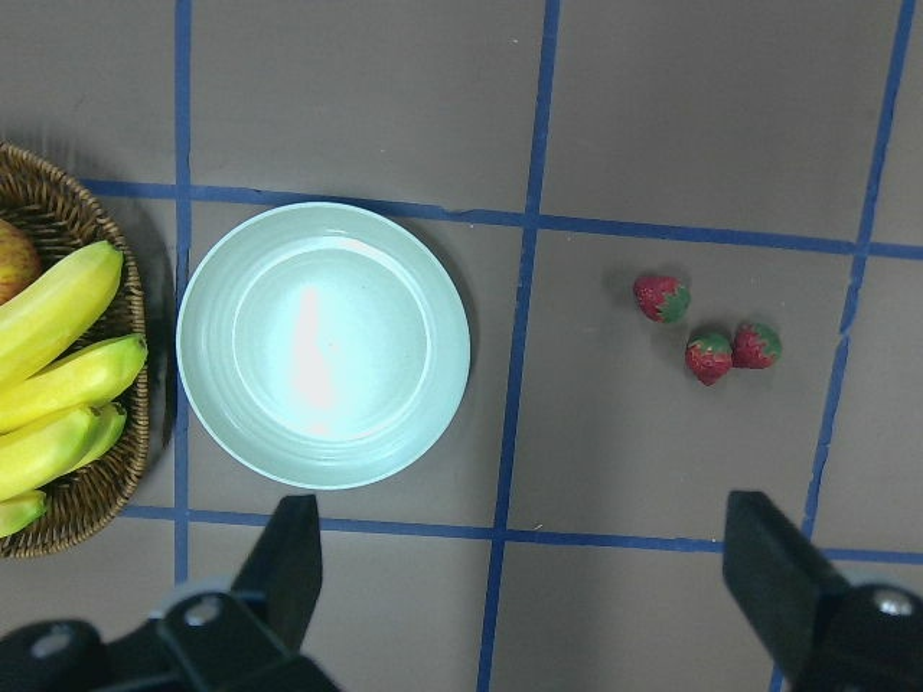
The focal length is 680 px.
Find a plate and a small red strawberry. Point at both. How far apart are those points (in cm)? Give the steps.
Plate: at (325, 339), depth ≈ 47.3 cm
Small red strawberry: at (661, 296), depth ≈ 45.6 cm
Gap in the image plane ≈ 23.3 cm
Depth gap = 47.3 − 45.6 = 1.7 cm
Total distance = √(gap in the image plane² + depth gap²) = √(23.3² + 1.7²) = 23.4 cm
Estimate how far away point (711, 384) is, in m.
0.485
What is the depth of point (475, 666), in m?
0.537
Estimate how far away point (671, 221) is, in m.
0.473
